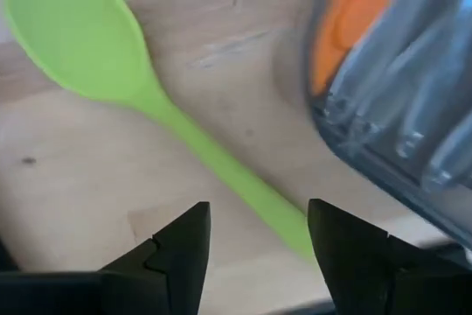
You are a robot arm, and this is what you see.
How far apart are the fingertips and the green silicone spatula located at (79, 35)?
a: 23.1 centimeters b: 11.0 centimeters c: 5.2 centimeters
b
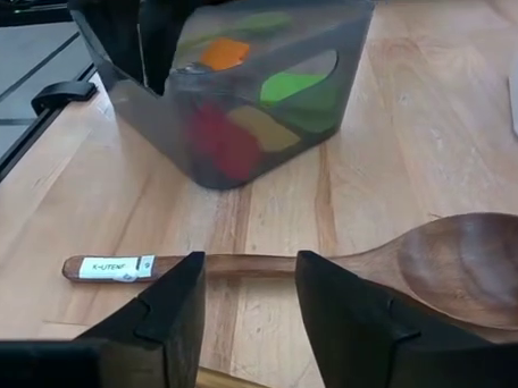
How far apart are the fingertips and the spoon located at (483, 264)?
a: 10.3 centimeters b: 7.1 centimeters
a
